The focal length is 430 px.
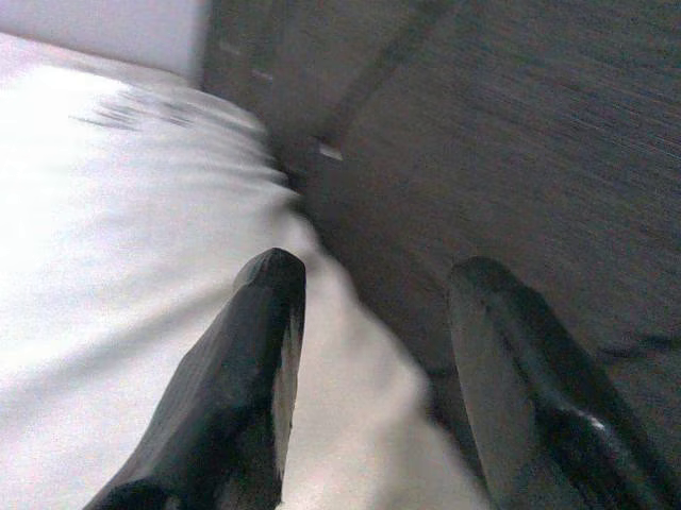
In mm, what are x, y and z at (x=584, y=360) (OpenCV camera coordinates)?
(36, 16, 65)

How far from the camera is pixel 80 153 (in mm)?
271

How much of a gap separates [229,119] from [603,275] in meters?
0.42

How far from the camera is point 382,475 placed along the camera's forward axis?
15.3 cm

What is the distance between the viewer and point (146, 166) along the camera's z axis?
283 mm

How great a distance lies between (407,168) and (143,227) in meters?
0.17

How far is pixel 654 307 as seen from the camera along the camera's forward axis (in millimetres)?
161

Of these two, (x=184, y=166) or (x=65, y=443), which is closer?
(x=65, y=443)

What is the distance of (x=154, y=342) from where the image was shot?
0.17 meters

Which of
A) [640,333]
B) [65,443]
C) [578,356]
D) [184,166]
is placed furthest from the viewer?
[184,166]

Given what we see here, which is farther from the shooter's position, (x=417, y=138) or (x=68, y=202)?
(x=417, y=138)

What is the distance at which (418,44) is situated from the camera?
289 millimetres

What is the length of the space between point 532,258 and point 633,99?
3.00 inches

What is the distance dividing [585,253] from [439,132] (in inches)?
4.64

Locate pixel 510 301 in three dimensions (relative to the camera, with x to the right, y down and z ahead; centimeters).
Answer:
(2.9, 0.9, 7.5)

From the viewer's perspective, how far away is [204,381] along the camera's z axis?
5.9 cm

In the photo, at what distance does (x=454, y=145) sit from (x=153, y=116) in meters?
0.26

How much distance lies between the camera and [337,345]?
208 millimetres

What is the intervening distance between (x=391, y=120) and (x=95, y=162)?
19.8 cm

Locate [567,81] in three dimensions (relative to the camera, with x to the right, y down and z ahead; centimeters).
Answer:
(10.1, -7.7, 19.4)

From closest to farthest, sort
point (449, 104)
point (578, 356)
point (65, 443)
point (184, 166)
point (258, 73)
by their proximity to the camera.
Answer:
point (578, 356) → point (65, 443) → point (449, 104) → point (184, 166) → point (258, 73)

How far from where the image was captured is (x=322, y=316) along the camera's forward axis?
22.4cm

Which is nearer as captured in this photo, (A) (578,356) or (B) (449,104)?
(A) (578,356)
